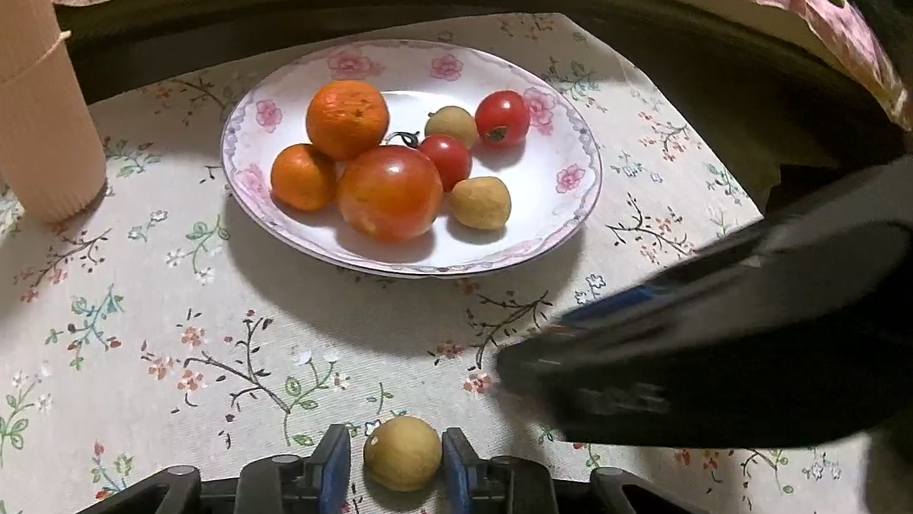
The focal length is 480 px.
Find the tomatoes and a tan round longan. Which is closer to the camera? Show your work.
Tomatoes: at (390, 192), depth ≈ 17.8 cm
Tan round longan: at (403, 452), depth ≈ 14.7 cm
Compare the depths: 14.7 < 17.8
Closer: tan round longan
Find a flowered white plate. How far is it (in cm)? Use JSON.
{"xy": [530, 255], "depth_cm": 17.2}
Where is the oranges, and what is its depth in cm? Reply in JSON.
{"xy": [347, 118], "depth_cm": 17.8}
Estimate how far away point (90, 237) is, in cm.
20.8
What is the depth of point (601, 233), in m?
0.227
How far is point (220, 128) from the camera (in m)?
0.254
